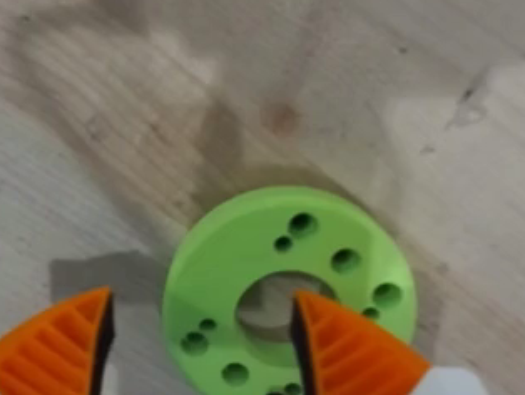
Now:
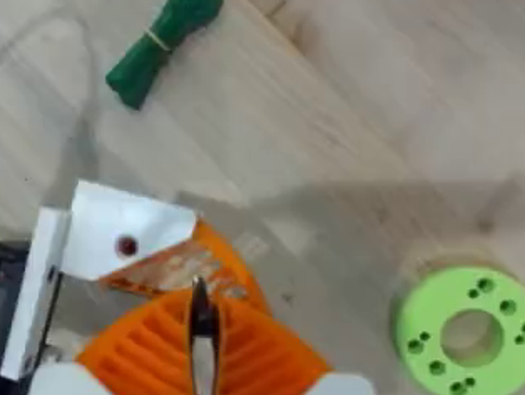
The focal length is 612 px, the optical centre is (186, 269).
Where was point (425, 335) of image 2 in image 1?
[209, 323]
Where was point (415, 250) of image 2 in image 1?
[170, 179]
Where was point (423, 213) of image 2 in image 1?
[169, 109]
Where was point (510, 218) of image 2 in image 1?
[325, 90]
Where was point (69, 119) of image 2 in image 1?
out of view
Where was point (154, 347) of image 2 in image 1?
on the gripper
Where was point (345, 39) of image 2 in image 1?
out of view
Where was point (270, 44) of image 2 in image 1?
out of view
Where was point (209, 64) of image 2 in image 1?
out of view
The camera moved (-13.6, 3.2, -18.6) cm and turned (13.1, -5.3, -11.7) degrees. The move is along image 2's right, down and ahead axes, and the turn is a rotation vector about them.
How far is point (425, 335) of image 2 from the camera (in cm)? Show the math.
In image 1: (209, 323)
Lens distortion: small
With the camera's turn undone = (209, 323) rotated by (-13.1, 5.3, 11.7) degrees = (241, 479)
Parallax in x = 241 - 425 = -184 px
Pixels from centre = 241 - 186 = 55 px
Depth = (focal length * move right - pixels from centre * move ahead) / parallax = (612 * (-13.6) - 55 * (-18.6)) / (-184) = (-8323.2 - (-1023)) / (-184) = -7300.2 / (-184) = 39.7 cm
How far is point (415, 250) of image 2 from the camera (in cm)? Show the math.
In image 1: (170, 179)
Lens distortion: small
With the camera's turn undone = (170, 179) rotated by (-13.1, 5.3, 11.7) degrees = (231, 323)
Parallax in x = 231 - 415 = -184 px
Pixels from centre = 231 - 186 = 45 px
Depth = (focal length * move right - pixels from centre * move ahead) / parallax = (612 * (-13.6) - 45 * (-18.6)) / (-184) = (-8323.2 - (-837)) / (-184) = -7486.2 / (-184) = 40.7 cm
